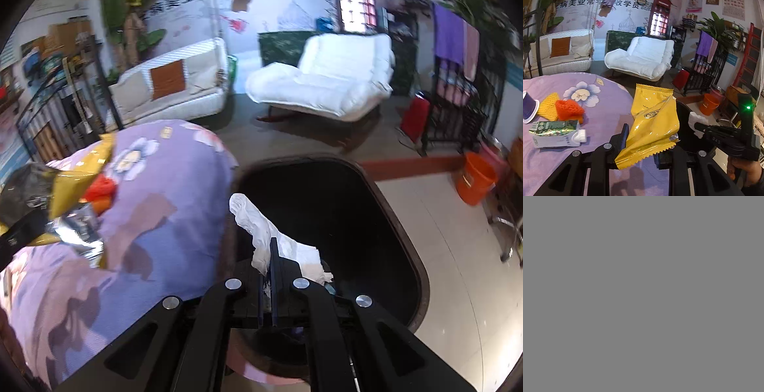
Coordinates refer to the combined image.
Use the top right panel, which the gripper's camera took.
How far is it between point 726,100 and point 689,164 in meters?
1.99

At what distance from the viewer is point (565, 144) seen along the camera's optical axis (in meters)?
0.15

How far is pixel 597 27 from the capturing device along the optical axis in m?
1.82

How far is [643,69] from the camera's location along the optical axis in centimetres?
112.5

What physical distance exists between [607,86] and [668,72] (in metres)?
2.10

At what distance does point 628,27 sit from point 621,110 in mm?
2516

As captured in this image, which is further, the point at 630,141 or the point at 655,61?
the point at 655,61

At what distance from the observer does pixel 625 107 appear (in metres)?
0.29

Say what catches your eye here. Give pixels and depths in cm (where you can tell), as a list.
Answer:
- flattened green carton (556, 135): 13.6 cm
- upturned blue cup (526, 107)
- yellow wrapper (652, 121): 8.9 cm
- tabletop (607, 101): 30.5 cm

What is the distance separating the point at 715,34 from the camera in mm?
1371

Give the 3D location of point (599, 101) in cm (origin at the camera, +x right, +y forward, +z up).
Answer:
(-13.0, 29.4, -1.1)

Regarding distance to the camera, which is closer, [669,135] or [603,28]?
[669,135]

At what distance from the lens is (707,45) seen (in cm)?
109.4

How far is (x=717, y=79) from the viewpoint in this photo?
68.74 inches

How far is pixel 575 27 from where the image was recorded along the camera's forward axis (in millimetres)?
1579

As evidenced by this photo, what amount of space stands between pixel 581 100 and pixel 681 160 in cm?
31.2

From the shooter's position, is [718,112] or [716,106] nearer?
[716,106]

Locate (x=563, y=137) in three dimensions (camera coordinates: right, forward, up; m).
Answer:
(-0.149, 0.146, -0.075)
